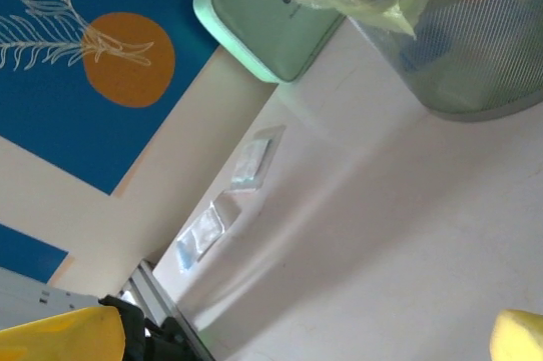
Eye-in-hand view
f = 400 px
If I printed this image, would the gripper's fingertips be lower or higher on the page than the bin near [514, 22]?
lower
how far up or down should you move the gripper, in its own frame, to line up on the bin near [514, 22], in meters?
up: 0.05 meters
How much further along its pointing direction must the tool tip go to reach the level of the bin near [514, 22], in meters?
approx. 0.30 meters
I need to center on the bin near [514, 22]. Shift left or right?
right
